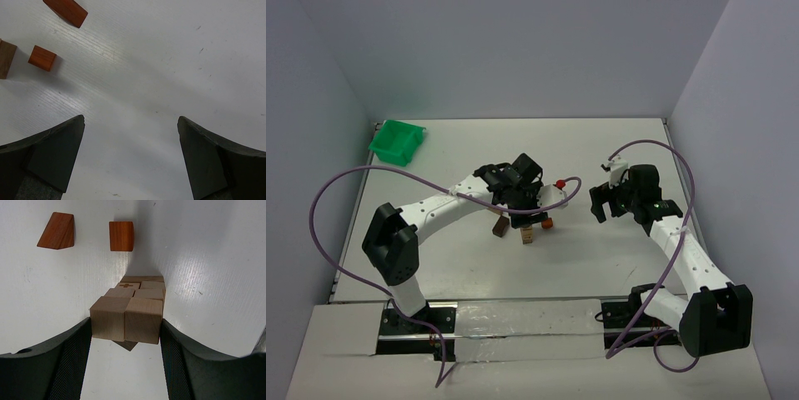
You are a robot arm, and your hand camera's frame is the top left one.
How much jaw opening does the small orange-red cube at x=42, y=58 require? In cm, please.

4 centimeters.

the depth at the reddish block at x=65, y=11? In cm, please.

24 centimeters.

